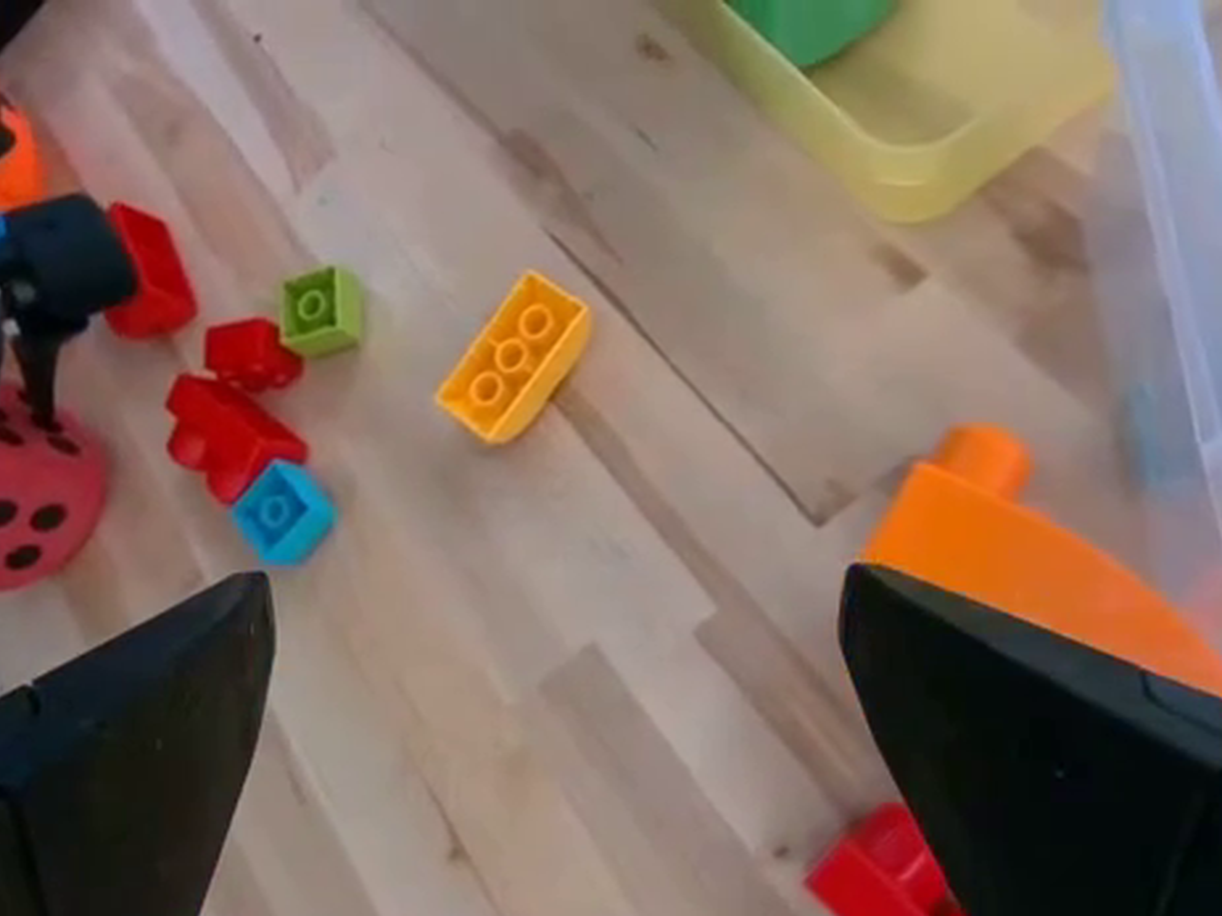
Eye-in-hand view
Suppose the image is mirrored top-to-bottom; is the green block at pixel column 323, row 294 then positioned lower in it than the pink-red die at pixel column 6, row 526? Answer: yes
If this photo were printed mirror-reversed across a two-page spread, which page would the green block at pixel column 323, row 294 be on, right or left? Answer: right
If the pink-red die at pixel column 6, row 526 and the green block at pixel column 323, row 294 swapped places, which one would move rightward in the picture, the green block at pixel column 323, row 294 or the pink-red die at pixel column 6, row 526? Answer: the pink-red die
